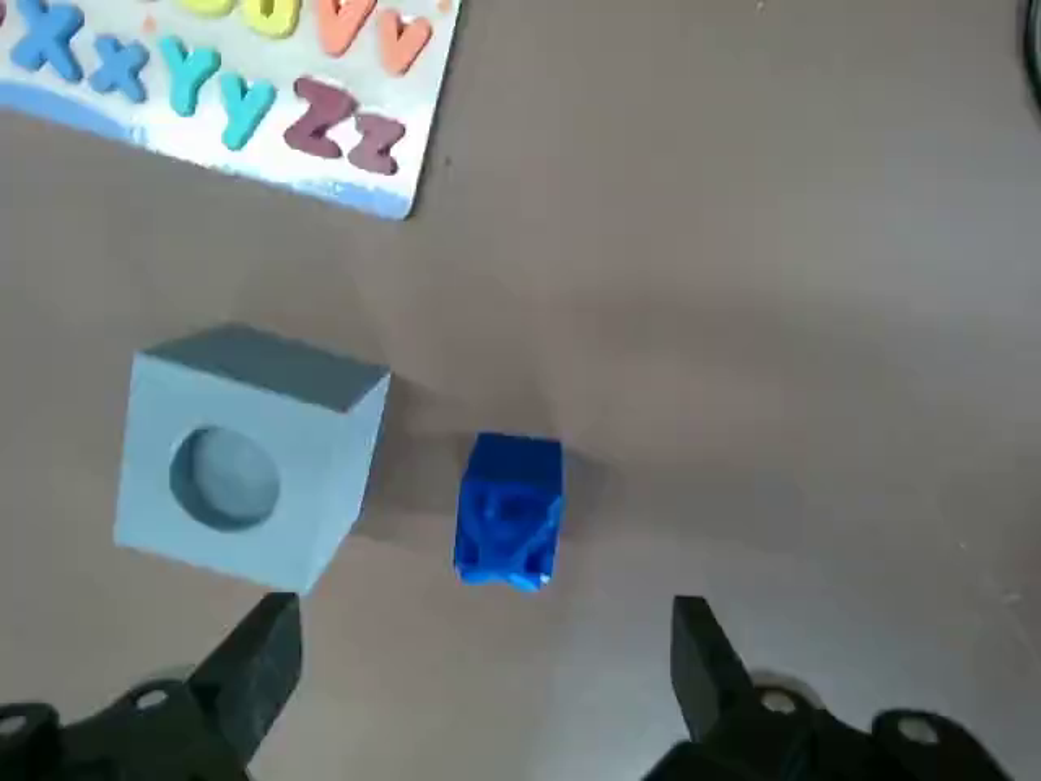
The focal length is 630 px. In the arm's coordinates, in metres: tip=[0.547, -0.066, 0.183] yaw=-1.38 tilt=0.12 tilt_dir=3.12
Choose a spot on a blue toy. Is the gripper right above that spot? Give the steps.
Blue toy: at (511, 508)
Where the gripper would land: (522, 409)
Error right in the image ≈ -0.002 m
Error up in the image ≈ -0.025 m
Image right, in the arm's axes = (cos(yaw), sin(yaw)) = (cos(-1.38), sin(-1.38)) = (0.190, -0.982)
Image up, in the arm's axes = (-sin(yaw), cos(yaw)) = (0.982, 0.190)
Move = error right × image right + error up × image up = -0.002 × (0.190, -0.982) + (-0.025) × (0.982, 0.190) = (-0.025, -0.003) m
Target = tip + move = (0.547, -0.066) + (-0.025, -0.003) = (0.522, -0.069) m
Length of the move = √((-0.025)² + (-0.003)²) = 0.025 m
Lined up (within 0.02 m)? 0.025 ≥ 0.02, so no
